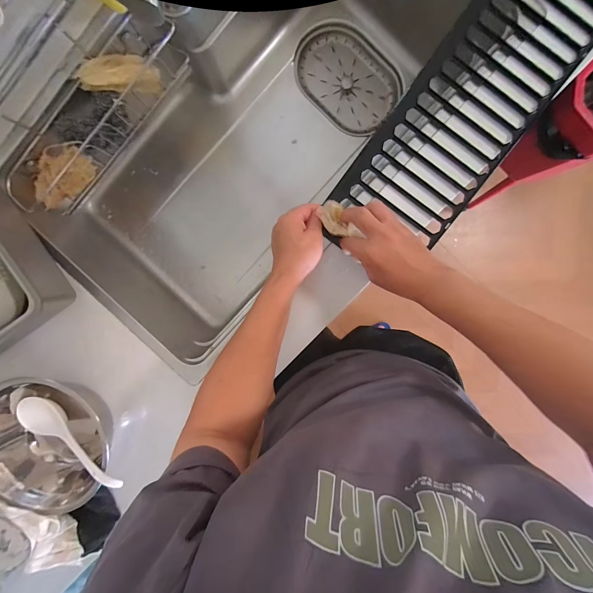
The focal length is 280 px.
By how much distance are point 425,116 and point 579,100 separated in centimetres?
47.5

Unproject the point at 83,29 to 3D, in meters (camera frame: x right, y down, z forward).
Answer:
(-0.300, -0.376, 0.393)

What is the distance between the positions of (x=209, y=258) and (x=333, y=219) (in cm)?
33.9

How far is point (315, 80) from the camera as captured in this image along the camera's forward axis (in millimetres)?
582

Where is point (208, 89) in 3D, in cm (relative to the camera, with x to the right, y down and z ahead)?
(-17.3, -40.5, 54.6)

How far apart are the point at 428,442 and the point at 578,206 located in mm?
1504

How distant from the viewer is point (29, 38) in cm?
37.8

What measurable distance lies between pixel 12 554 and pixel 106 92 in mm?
776

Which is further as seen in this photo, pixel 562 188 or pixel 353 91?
pixel 562 188

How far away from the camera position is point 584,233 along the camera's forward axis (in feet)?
4.045

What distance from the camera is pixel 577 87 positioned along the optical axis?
57.3 cm

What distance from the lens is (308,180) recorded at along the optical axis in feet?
1.985

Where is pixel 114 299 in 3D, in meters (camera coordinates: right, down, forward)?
(-0.298, 0.005, 0.457)

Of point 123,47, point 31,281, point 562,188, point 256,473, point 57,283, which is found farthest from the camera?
point 562,188

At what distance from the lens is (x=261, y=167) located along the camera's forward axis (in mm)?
621

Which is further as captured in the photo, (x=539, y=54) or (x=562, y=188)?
(x=562, y=188)

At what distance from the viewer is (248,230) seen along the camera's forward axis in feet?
2.089

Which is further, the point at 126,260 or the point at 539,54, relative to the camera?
the point at 126,260

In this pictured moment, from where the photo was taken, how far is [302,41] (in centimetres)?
55.0

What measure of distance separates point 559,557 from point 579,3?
2.000 feet

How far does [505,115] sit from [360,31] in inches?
13.80

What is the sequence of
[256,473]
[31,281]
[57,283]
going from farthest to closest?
[57,283] → [31,281] → [256,473]

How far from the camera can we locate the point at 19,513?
1.319ft
